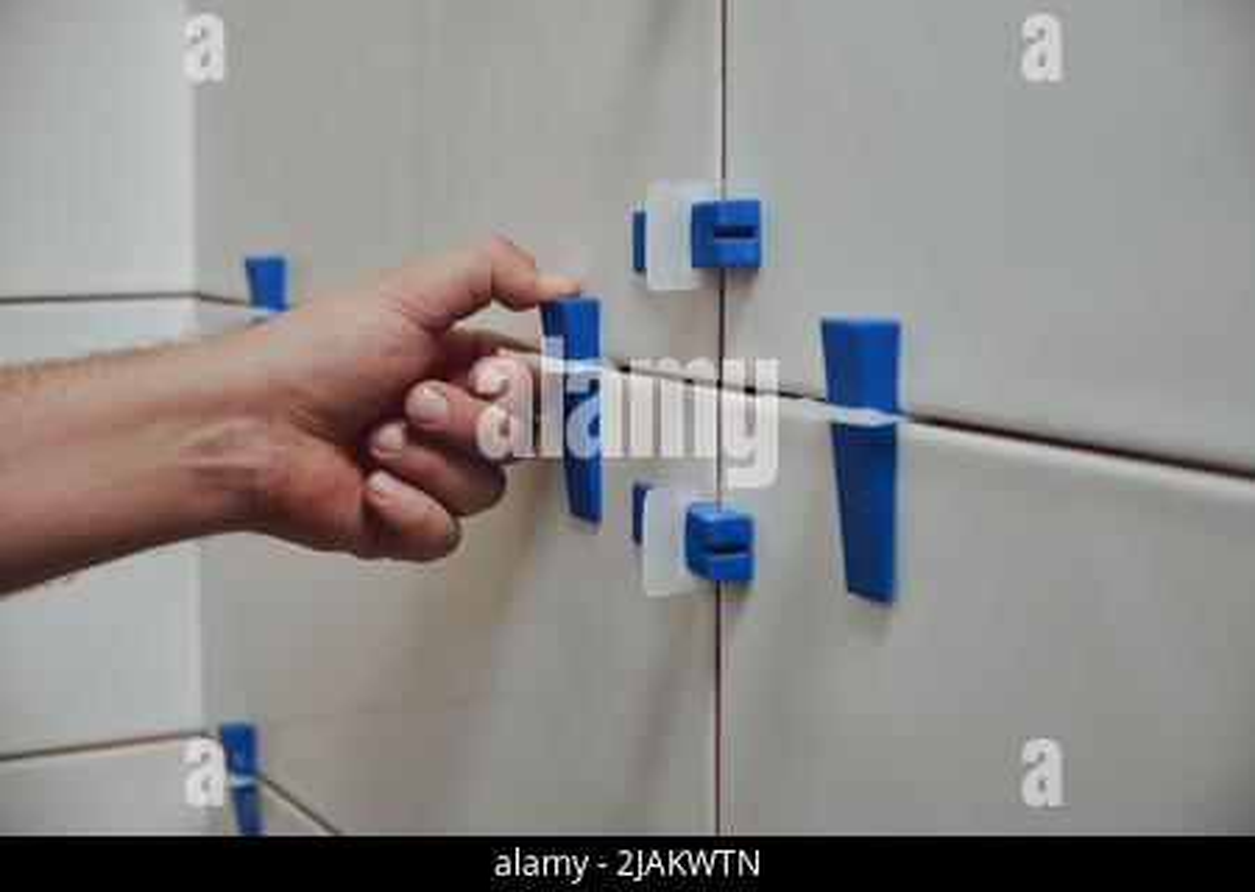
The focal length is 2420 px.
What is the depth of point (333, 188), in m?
0.987
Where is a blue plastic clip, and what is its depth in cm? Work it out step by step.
Pixel: (865, 447)
Edge pixels: (860, 319), (871, 597)
Size in the image = √((871 − 860)² + (597 − 319)²) = 278 px
True size ≈ 8.0 cm
Depth = focal length × true size / size in the image = 2420 × 8.0 / 278 = 69.6 cm
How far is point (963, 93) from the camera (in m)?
0.665
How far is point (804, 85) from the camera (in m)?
0.719
